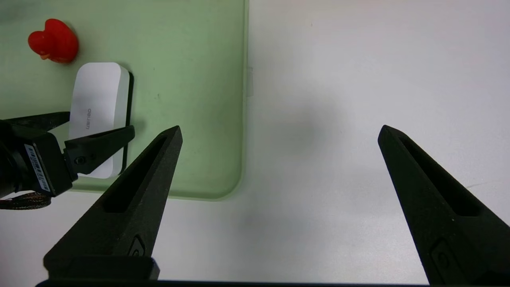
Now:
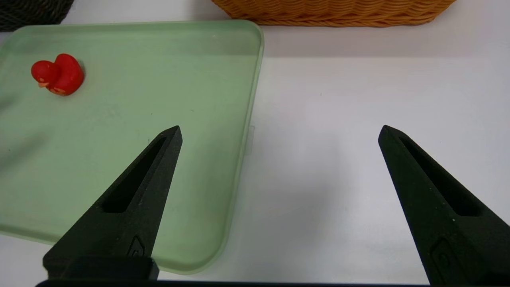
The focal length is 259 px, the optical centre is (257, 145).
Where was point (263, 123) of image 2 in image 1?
[260, 64]
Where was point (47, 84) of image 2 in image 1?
[48, 56]
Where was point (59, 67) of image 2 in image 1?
[53, 36]
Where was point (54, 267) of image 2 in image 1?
on the gripper
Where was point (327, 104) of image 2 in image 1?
[319, 35]
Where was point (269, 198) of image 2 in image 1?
[275, 133]
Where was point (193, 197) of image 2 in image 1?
[208, 140]
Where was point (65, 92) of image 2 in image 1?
[66, 60]
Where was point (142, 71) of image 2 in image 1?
[133, 25]
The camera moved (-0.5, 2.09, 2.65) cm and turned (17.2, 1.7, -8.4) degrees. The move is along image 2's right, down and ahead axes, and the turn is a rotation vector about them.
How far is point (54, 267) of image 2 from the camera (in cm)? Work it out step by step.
Same point in image 1: it moves with the camera, so can't triangulate
Depth by eye ≈ 5.8 cm
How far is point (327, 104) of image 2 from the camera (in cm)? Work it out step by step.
Same point in image 1: (319, 35)
Lens distortion: small
Corrected for the turn = (319, 35) rotated by (-17.2, -1.7, 8.4) degrees = (316, 127)
Shift in y = 127 − 104 = 23 px
Pixels from centre = 127 − 145 = -18 px
Depth = (focal length × move down − pixels from centre × move ahead) ÷ shift = (259 × 2.09 − (-18) × 2.65) ÷ 23 = (541.31 − (-47.7)) ÷ 23 = 589.01 ÷ 23 = 25.6 cm
